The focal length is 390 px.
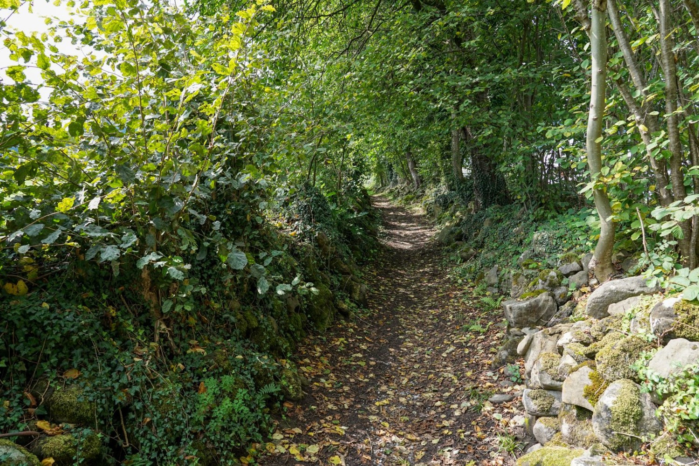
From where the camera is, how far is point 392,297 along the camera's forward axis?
27.5 feet

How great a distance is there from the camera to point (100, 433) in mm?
2818

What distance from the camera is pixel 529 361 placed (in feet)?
14.7

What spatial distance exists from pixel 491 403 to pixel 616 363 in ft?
5.04

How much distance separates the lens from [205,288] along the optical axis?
373 centimetres

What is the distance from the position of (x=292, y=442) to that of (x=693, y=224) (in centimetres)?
461

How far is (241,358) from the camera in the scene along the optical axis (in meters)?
4.23

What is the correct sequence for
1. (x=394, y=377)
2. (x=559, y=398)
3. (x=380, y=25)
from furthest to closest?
(x=380, y=25) > (x=394, y=377) > (x=559, y=398)

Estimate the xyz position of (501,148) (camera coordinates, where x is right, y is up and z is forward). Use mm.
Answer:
(3579, 1985, 9086)

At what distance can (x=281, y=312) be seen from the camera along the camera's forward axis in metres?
5.54

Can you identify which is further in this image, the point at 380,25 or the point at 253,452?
the point at 380,25

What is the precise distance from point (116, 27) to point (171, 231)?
159 centimetres

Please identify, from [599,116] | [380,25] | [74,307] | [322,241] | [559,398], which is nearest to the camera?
[74,307]

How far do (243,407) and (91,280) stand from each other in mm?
1807

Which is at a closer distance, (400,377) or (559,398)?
(559,398)

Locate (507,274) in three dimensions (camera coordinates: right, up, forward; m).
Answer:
(2.93, -0.78, 7.16)

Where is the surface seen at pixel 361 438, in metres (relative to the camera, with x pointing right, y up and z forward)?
(0.13, -2.18, 4.08)

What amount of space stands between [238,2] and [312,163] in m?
3.84

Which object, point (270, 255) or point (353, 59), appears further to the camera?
point (353, 59)

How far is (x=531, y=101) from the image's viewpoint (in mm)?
7957

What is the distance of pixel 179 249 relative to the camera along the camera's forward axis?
395cm

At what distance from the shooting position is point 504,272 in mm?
7250

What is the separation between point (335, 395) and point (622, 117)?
17.5ft
